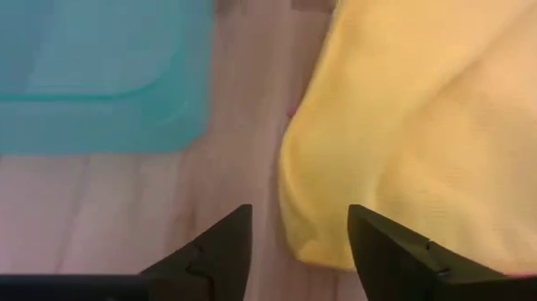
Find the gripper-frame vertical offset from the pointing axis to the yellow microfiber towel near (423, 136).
up by 2.2 centimeters
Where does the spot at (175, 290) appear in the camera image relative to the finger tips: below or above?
below
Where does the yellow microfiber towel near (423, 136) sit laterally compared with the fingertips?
right by 5.6 centimeters
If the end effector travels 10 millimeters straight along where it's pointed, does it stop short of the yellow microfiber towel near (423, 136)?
yes
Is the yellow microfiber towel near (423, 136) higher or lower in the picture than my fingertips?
higher
